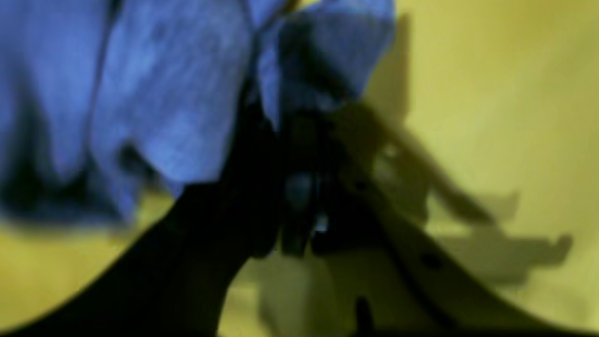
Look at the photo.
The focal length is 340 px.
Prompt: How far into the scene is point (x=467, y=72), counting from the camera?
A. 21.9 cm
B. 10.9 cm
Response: B

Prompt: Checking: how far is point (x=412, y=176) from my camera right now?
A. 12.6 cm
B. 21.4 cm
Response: A

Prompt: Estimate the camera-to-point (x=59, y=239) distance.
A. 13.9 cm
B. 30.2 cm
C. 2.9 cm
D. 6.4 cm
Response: A

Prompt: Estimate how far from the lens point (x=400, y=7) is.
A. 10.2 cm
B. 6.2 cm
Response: A

